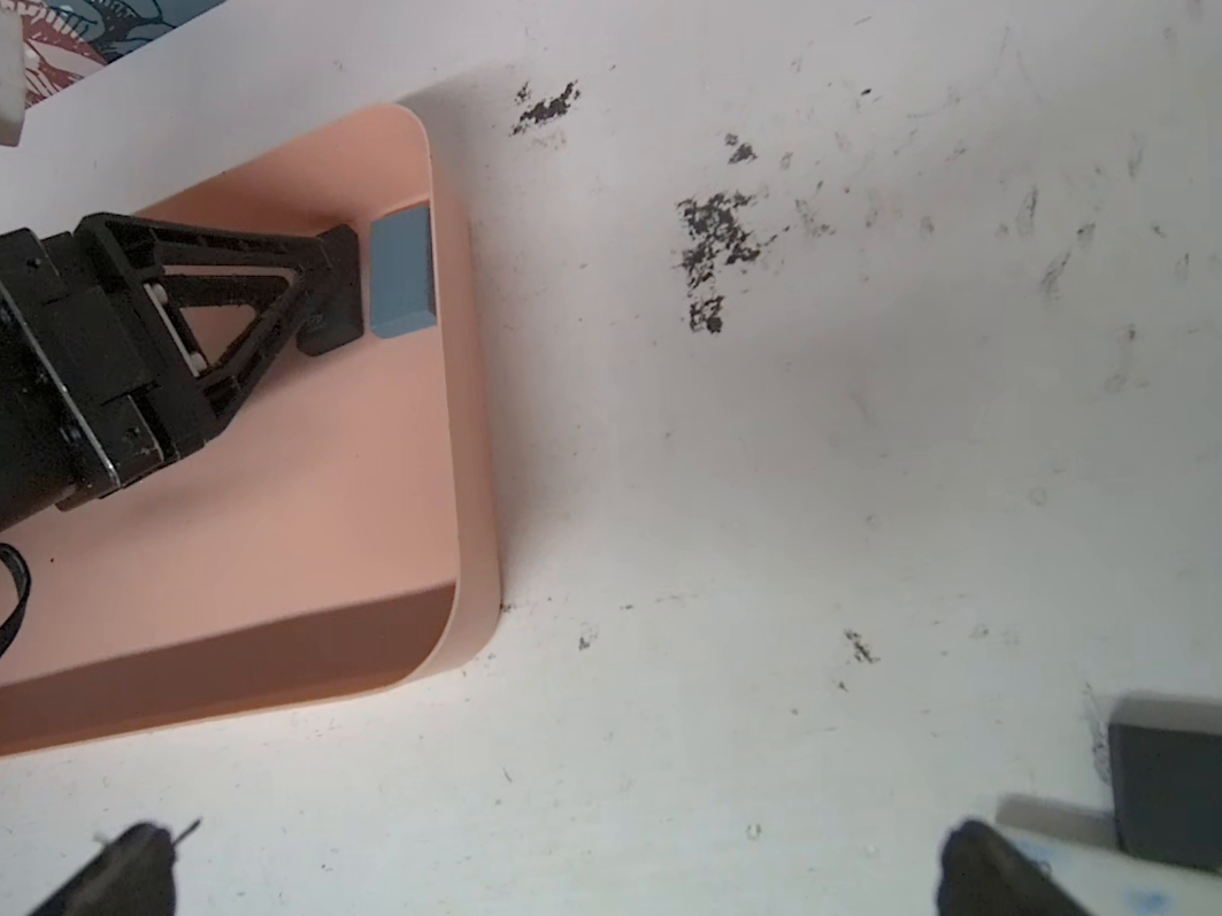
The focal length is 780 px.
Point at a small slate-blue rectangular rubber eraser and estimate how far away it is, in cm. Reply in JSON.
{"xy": [406, 308], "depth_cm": 27.9}
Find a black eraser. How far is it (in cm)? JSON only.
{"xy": [1219, 801], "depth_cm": 16.4}
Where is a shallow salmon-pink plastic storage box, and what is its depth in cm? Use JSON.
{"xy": [291, 571], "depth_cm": 27.7}
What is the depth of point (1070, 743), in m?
0.183
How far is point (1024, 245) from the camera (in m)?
0.218
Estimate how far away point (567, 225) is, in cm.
27.8
